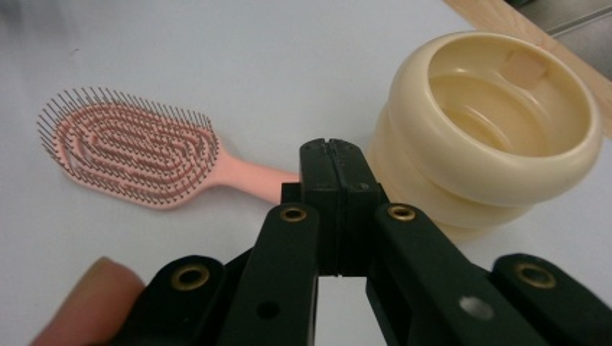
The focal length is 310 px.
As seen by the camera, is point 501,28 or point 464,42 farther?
point 501,28

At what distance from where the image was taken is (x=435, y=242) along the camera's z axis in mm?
65

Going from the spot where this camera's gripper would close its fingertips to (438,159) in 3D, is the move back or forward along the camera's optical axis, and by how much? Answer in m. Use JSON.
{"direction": "forward", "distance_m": 0.031}

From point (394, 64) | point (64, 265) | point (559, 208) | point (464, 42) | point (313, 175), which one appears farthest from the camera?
point (394, 64)

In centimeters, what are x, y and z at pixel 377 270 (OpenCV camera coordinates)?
(1.8, 2.5, 7.9)

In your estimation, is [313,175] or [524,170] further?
[524,170]

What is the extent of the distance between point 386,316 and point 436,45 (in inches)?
5.68

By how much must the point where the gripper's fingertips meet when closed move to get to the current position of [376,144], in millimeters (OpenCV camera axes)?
(35, -24, 85)

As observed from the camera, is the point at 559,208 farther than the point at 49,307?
Yes

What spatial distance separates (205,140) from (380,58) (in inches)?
7.17

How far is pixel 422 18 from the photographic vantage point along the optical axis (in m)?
0.332

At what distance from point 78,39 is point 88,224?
0.610ft

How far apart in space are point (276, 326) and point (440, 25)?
1.197 feet

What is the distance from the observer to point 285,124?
0.841 ft

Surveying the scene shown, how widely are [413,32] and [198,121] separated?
232 mm

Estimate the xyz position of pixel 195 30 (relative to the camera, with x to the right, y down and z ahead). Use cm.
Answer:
(-10.6, -13.7, 30.1)

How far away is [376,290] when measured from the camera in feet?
0.258

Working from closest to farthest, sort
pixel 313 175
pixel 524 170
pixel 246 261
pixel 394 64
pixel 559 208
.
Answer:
pixel 246 261 → pixel 313 175 → pixel 524 170 → pixel 559 208 → pixel 394 64

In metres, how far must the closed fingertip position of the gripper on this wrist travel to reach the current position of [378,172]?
0.100

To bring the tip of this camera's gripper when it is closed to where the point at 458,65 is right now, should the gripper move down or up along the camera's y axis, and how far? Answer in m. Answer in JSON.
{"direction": "up", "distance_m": 0.070}

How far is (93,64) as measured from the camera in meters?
0.273

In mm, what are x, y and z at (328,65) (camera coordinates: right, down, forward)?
(21, -99, 291)

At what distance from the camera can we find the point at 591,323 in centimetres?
4.9

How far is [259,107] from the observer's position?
26.3 cm

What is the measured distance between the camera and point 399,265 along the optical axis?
64mm

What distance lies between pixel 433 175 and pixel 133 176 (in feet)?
0.633

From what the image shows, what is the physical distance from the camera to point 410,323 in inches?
2.51
